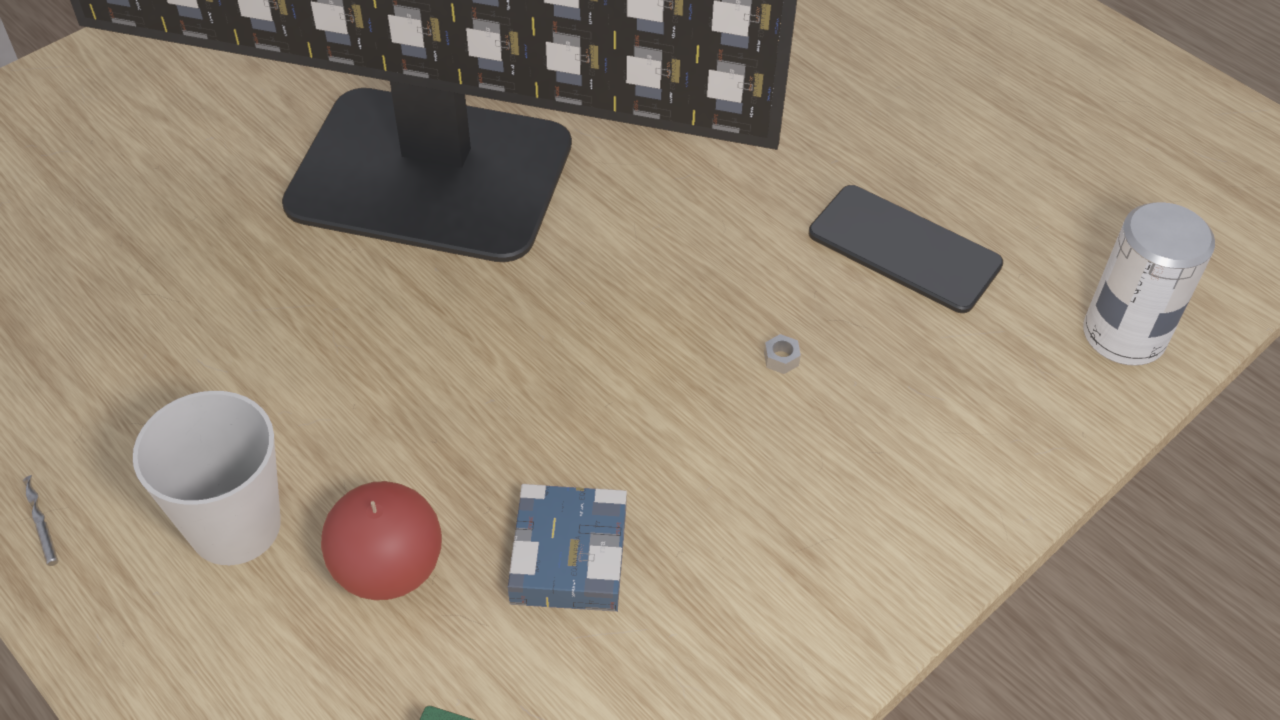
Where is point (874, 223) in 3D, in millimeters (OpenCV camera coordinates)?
(198, -115, 1200)

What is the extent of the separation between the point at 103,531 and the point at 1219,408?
166.8cm

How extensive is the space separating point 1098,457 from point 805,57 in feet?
1.609

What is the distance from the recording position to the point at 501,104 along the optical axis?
129.6cm

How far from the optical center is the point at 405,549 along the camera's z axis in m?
0.935

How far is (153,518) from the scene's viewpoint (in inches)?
40.14

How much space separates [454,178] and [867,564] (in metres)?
0.489

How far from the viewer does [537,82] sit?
111.9cm

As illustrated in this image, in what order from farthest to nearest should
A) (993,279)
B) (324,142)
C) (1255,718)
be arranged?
(1255,718)
(324,142)
(993,279)

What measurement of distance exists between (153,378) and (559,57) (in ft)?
1.307

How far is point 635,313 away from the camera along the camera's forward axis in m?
1.145

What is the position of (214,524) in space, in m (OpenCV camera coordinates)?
(-0.280, 0.108, 0.938)

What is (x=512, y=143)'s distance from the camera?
1250mm

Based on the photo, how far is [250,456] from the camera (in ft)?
3.289

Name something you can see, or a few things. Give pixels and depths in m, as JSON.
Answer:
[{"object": "box", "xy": [568, 548], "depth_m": 0.979}]

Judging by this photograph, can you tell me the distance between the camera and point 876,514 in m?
1.031

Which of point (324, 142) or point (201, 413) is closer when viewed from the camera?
point (201, 413)
